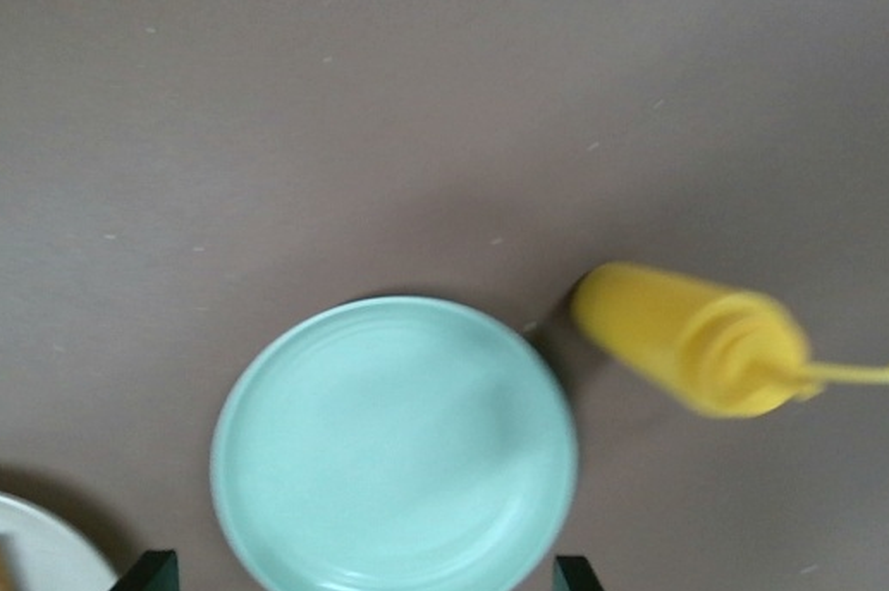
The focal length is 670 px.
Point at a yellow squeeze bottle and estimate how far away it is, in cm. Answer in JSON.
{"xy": [695, 341], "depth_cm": 24.7}
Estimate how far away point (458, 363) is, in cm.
37.6
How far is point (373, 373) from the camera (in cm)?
37.6
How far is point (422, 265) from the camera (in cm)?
37.2
